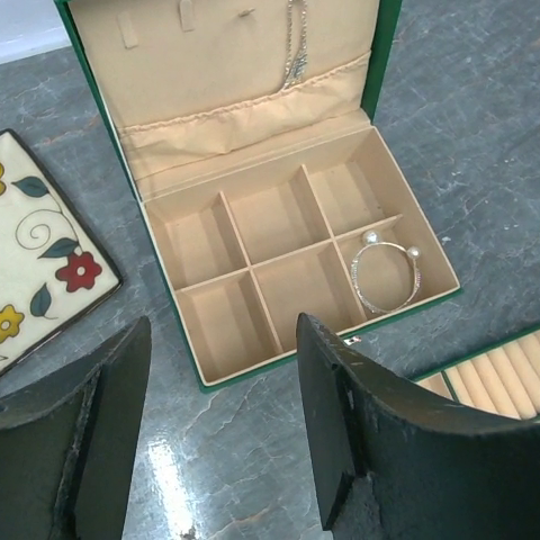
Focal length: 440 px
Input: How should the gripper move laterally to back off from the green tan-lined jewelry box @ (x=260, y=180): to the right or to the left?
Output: left
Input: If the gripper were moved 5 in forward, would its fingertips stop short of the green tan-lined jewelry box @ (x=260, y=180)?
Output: yep
